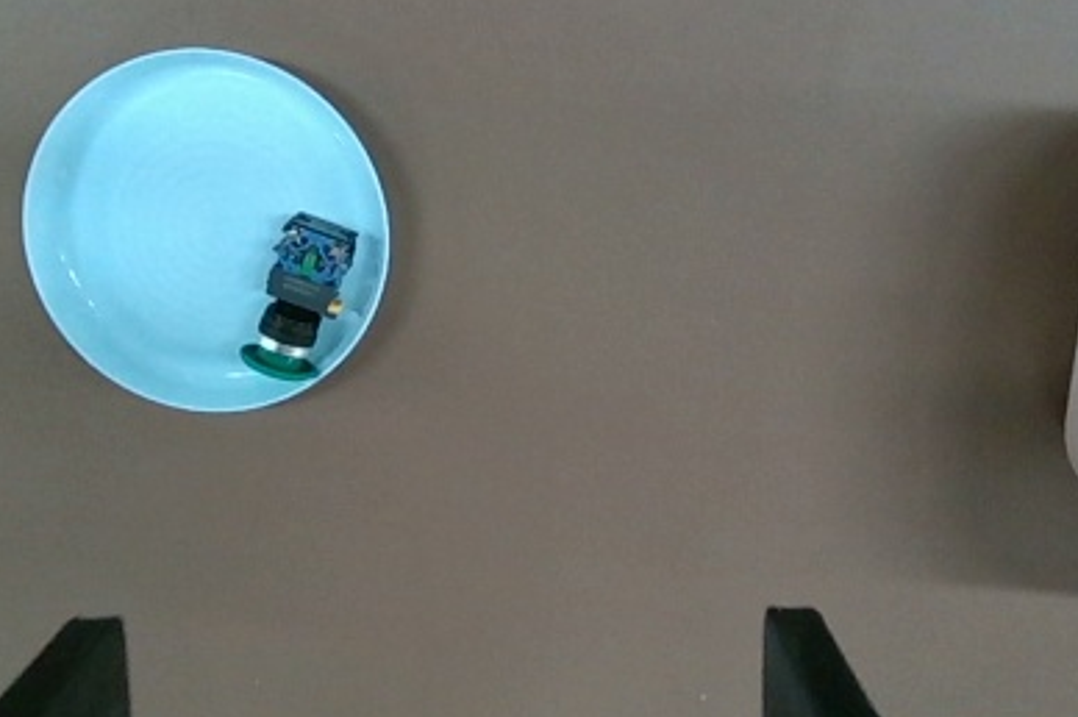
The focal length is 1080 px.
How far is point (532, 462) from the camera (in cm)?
56.7
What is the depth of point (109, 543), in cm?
58.5
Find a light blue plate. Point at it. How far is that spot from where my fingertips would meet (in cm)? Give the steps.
Where the fingertips would meet: pixel (452, 630), depth ≈ 16.4 cm
Light blue plate: pixel (168, 176), depth ≈ 54.2 cm
Forward = object depth - fingertip depth = 54.2 - 16.4 = 37.8 cm
Right of the fingertips ≈ -16.7 cm
Down from the fingertips ≈ -8.6 cm
Total distance = √(forward² + right² + down²) = √(37.8² + (-16.7)² + (-8.6)²) = 42.2 cm
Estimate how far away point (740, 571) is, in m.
0.574
